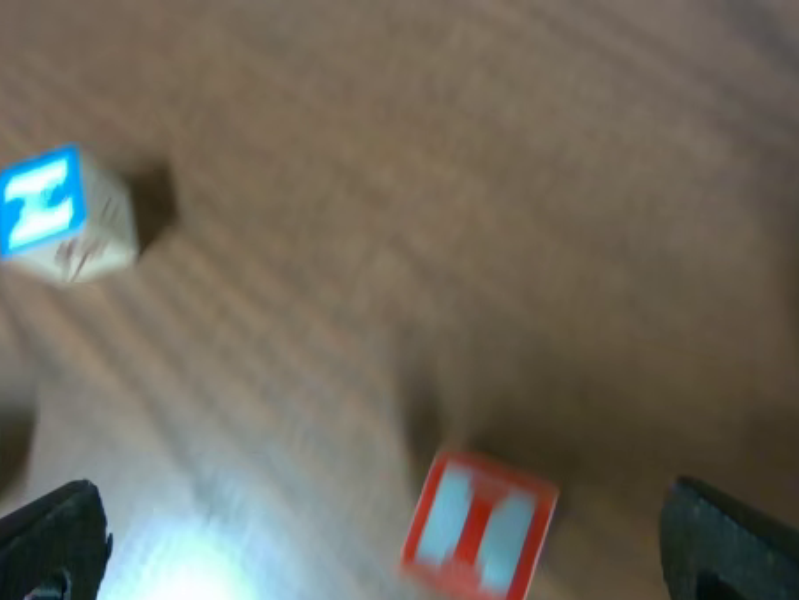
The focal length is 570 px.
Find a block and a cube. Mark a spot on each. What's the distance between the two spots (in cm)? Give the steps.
Block: pixel (487, 503), depth ≈ 13.4 cm
Cube: pixel (64, 203), depth ≈ 17.5 cm
Gap across the image ≈ 14.5 cm
Depth gap = 17.5 − 13.4 = 4.1 cm
Distance = √(gap across the image² + depth gap²) = √(14.5² + 4.1²) = 15.1 cm
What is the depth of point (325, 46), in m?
0.211
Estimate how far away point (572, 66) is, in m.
0.193
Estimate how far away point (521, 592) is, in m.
0.129
